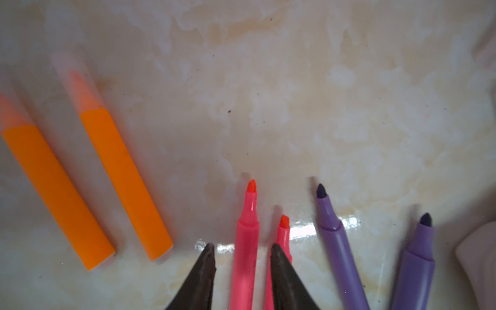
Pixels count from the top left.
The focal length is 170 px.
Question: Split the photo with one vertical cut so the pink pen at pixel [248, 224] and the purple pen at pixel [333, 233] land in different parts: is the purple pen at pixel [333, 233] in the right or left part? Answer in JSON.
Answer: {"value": "right"}

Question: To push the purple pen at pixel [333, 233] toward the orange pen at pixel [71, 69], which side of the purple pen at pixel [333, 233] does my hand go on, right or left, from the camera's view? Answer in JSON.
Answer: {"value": "right"}

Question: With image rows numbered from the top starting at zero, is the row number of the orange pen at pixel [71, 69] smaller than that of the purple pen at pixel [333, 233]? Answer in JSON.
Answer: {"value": "yes"}

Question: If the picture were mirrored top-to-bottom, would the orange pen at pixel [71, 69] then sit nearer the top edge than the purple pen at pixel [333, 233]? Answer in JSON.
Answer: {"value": "no"}

